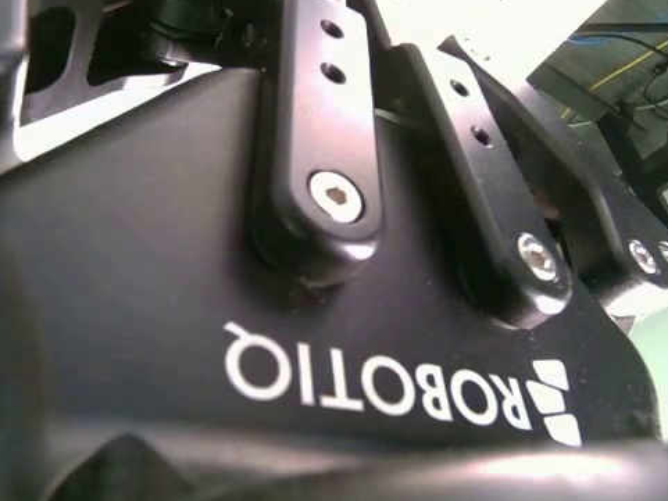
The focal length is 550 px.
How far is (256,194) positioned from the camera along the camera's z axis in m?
0.076

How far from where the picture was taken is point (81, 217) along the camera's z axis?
64 millimetres

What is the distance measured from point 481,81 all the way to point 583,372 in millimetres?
73

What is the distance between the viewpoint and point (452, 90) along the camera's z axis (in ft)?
0.365

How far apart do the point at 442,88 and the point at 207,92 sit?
1.85 inches

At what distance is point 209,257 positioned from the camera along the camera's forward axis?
0.069 metres

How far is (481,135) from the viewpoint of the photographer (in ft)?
0.353

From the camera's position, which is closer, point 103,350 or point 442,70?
point 103,350

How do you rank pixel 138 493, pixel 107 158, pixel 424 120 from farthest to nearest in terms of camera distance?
pixel 424 120
pixel 107 158
pixel 138 493

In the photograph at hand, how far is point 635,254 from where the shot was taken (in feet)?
0.356

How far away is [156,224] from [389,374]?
0.036m

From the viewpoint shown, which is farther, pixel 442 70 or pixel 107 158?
pixel 442 70

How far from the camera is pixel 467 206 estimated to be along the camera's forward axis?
9.2cm

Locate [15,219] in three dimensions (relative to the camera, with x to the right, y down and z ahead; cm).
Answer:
(-3.6, -0.3, 6.1)

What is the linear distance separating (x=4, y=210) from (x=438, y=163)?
0.070 meters

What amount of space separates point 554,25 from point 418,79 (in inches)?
7.20

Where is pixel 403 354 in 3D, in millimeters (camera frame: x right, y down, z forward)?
(9, 14, 75)

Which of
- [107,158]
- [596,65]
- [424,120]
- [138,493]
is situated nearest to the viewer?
[138,493]

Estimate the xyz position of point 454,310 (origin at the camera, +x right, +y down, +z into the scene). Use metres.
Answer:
(0.018, 0.009, 0.085)

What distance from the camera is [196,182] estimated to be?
0.076 metres

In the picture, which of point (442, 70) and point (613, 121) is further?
point (613, 121)

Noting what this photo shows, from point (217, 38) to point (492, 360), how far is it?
0.305 feet

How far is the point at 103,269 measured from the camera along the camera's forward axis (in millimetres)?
62
